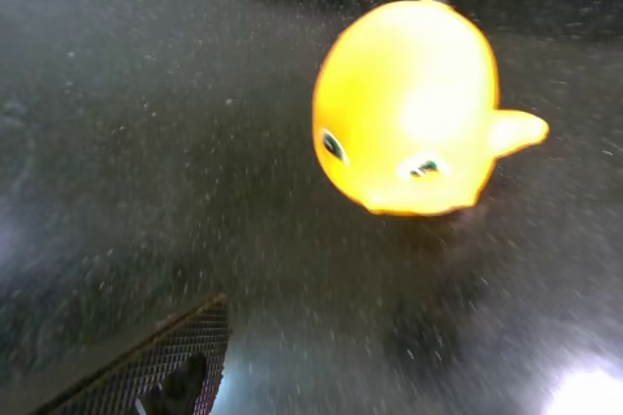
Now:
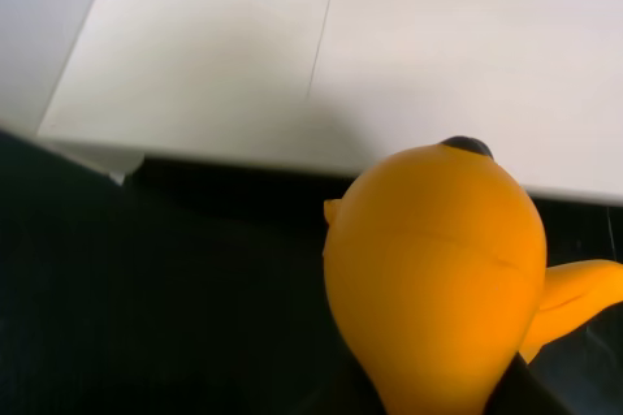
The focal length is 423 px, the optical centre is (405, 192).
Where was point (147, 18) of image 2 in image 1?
out of view
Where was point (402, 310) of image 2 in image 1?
moved
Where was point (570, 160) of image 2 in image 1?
out of view
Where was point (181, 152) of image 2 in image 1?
out of view
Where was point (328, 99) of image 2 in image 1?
out of view
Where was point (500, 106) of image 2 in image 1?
out of view
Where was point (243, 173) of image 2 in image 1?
out of view
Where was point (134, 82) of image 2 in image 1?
out of view
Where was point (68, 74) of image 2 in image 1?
out of view
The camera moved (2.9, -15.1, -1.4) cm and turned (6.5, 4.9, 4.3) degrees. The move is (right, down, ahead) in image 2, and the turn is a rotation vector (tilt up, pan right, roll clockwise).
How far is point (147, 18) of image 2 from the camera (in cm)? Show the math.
Match in image 1: out of view, so can't triangulate
Depth ≈ 28.0 cm
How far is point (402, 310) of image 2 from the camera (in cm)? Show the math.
Match in image 1: it moved, so can't triangulate
Depth ≈ 7.0 cm
